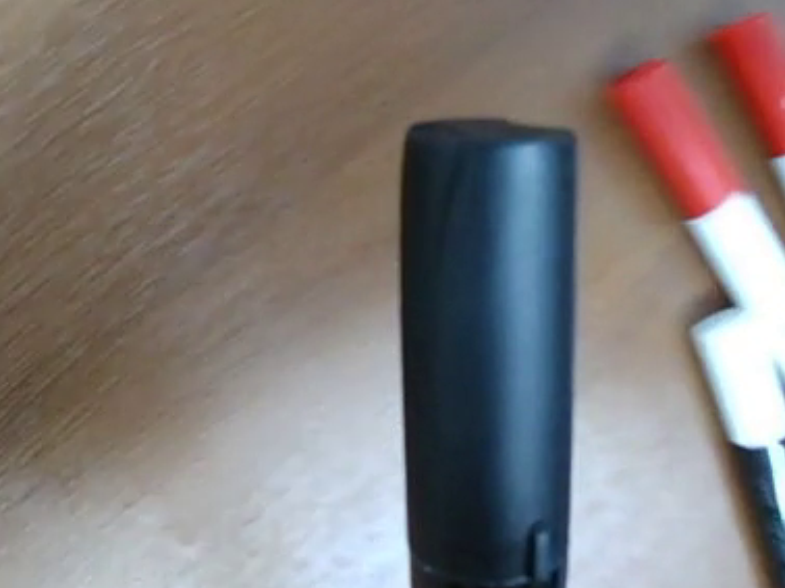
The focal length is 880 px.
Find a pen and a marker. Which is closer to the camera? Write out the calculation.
Pen: pixel (738, 366), depth ≈ 20.7 cm
Marker: pixel (484, 181), depth ≈ 6.2 cm
Compare the depths: 6.2 < 20.7
Answer: marker
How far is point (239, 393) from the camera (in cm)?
16.7
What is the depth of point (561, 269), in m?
0.065
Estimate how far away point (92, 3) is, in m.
0.159
